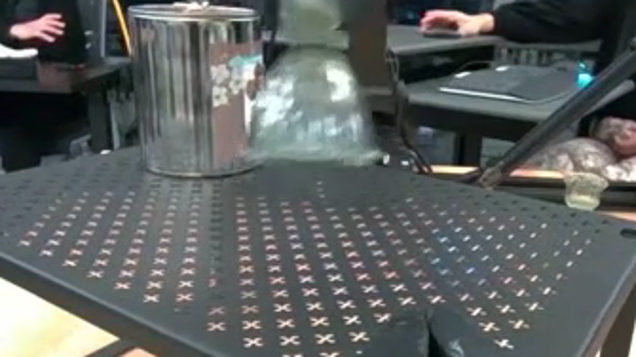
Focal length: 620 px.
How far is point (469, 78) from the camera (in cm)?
144.5
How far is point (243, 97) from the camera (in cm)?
35.6
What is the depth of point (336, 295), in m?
0.215
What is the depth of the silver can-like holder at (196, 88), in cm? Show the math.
True span ~ 6.7 cm
Edges: (135, 91), (251, 91)
Span in pixels = 251 - 135 = 116 px
Distance from the camera = focal length * true span / span in pixels = 620 * 6.7 / 116 = 35.8 cm
